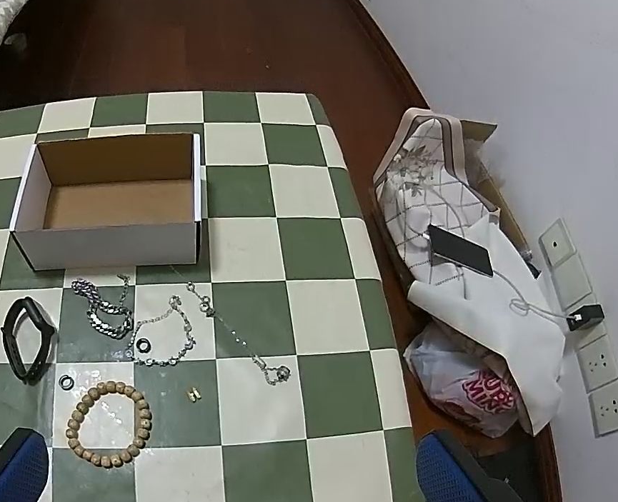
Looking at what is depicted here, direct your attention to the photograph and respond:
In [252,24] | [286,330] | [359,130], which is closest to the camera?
[286,330]

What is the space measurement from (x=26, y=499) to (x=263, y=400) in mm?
316

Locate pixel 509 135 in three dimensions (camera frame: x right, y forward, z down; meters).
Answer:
(0.503, 0.993, -0.294)

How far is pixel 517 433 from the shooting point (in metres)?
0.89

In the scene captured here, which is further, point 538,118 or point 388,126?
point 388,126

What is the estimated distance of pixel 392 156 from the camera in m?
0.95

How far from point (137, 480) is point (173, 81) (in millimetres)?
1245

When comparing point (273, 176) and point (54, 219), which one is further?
point (273, 176)

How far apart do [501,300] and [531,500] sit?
0.48 metres

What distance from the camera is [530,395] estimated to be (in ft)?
2.25

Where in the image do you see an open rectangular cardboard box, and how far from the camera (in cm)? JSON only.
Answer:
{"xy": [115, 243], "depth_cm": 38.5}

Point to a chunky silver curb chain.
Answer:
[104,310]

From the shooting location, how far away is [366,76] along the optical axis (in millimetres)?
1518

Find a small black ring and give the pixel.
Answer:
(67, 383)

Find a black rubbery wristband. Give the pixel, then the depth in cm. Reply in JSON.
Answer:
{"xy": [30, 339], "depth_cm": 35.4}

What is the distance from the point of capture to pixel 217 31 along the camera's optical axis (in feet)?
4.93

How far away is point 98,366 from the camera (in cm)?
35.9

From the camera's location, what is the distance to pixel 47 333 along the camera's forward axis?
0.34m

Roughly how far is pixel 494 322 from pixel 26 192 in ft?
2.38

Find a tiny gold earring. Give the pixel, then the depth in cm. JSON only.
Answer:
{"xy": [193, 393], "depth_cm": 36.7}

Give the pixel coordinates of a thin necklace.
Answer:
(236, 334)

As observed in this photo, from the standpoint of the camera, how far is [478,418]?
2.600 ft

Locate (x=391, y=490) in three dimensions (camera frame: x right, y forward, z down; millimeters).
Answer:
(84, 360, 216)
